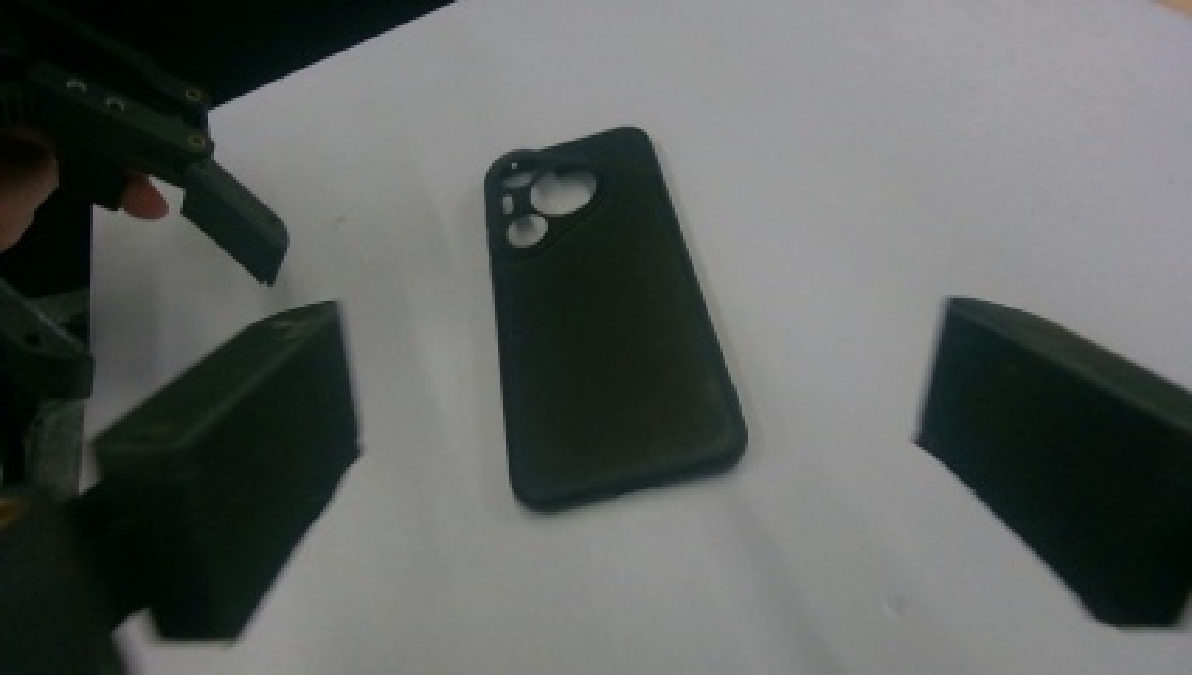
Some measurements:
The case near [611, 316] has a depth from the camera of 22 centimeters.
From the image, the width of the case near [611, 316] is estimated at 8 centimeters.
